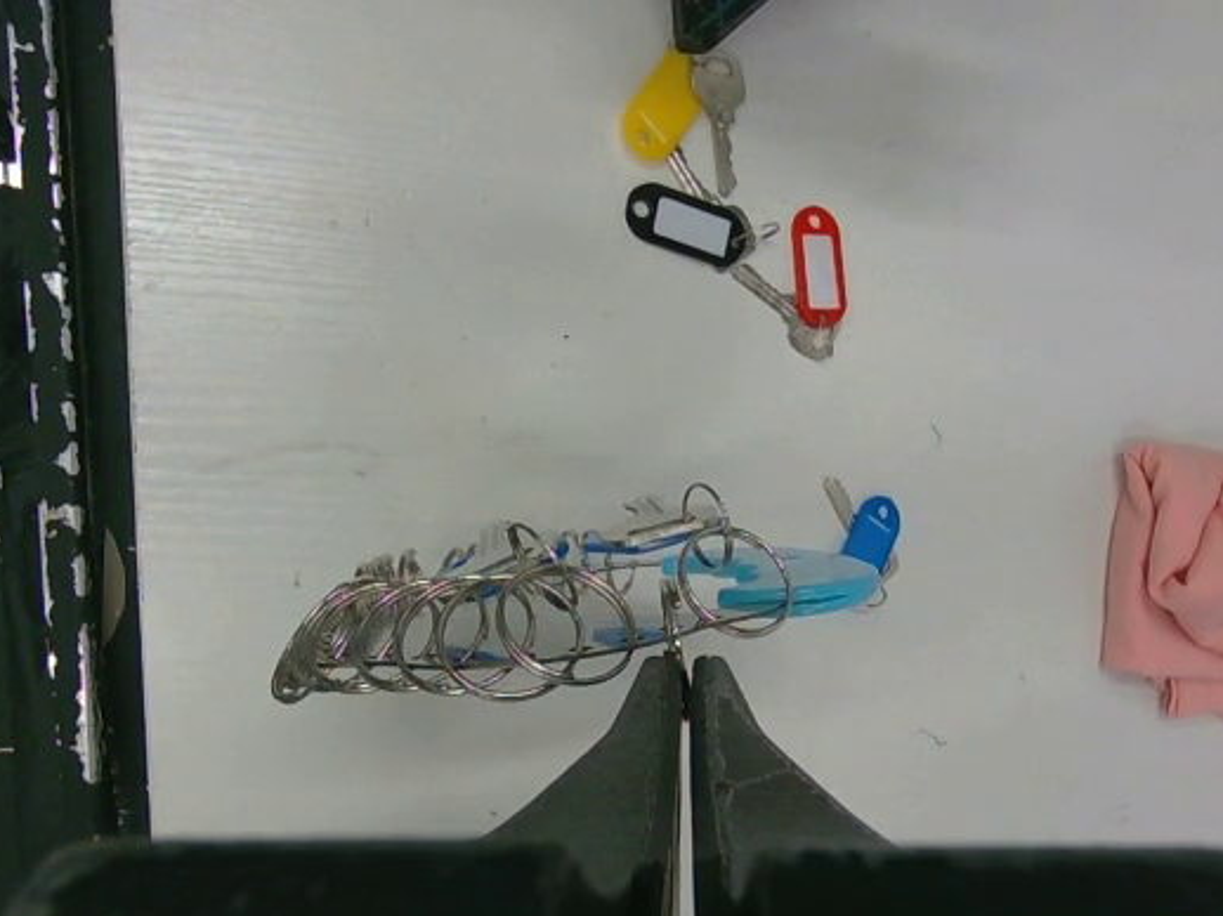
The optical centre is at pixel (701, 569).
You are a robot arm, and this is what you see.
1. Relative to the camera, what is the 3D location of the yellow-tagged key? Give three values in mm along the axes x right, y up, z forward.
(-14, 167, 335)
